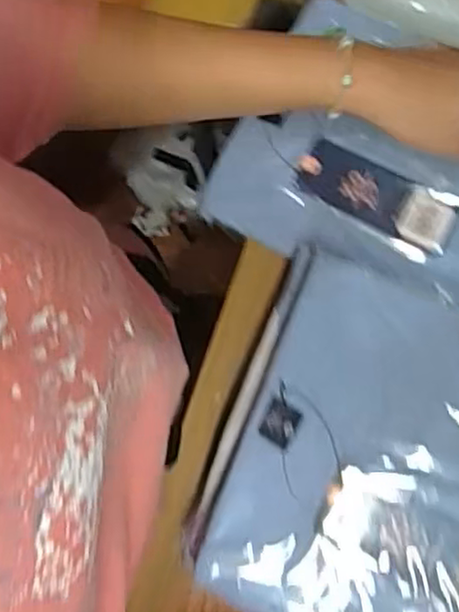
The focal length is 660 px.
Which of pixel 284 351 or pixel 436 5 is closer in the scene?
pixel 284 351

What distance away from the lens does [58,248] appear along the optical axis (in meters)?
0.217

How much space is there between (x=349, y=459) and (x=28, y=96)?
284 mm

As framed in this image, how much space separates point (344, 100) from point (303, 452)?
215 mm

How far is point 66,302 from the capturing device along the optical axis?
0.217m

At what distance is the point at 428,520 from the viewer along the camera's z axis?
416 mm

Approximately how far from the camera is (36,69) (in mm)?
317

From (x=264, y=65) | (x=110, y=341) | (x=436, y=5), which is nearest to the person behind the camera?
(x=110, y=341)

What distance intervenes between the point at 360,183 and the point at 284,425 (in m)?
0.188

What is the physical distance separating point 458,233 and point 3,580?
37.6 cm

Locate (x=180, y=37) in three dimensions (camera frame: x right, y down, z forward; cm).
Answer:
(-2.8, -15.3, 35.0)

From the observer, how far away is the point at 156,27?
348mm

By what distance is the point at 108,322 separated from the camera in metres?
0.236

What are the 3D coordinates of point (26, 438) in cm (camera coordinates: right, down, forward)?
(-6.2, 3.8, 21.1)

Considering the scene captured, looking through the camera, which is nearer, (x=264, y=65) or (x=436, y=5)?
(x=264, y=65)

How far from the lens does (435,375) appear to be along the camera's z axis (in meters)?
0.424

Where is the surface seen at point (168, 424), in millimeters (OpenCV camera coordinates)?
(-38, 71, 436)

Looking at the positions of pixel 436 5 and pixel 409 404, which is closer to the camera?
pixel 409 404

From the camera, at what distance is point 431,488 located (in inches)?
16.45

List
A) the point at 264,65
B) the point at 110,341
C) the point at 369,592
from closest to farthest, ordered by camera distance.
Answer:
the point at 110,341
the point at 264,65
the point at 369,592

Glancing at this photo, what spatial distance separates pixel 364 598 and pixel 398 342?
0.475ft

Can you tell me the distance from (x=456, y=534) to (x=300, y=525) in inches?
3.51

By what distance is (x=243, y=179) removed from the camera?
49.2 cm
